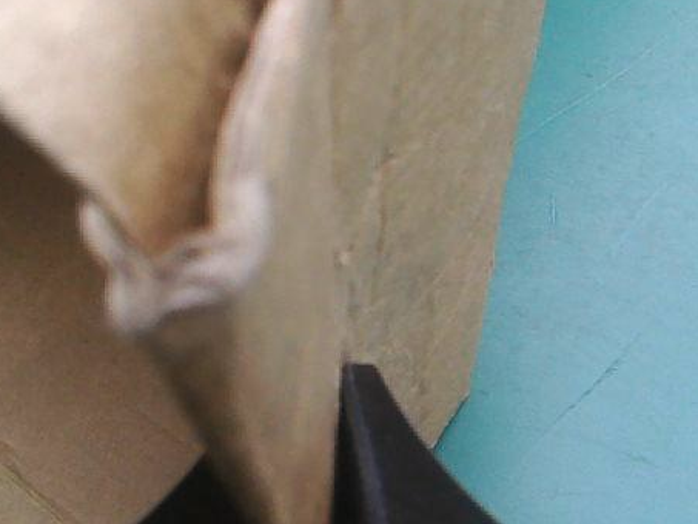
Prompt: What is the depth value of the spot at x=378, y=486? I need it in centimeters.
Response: 8.5 cm

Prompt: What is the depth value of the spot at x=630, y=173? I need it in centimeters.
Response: 24.8 cm

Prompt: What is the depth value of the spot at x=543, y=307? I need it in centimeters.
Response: 23.5 cm

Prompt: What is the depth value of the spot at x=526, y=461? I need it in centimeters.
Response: 21.9 cm

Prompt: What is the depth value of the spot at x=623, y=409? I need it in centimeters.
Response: 22.0 cm

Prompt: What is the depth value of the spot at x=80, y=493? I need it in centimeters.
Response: 21.6 cm

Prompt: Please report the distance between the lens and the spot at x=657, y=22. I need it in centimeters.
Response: 26.9 cm

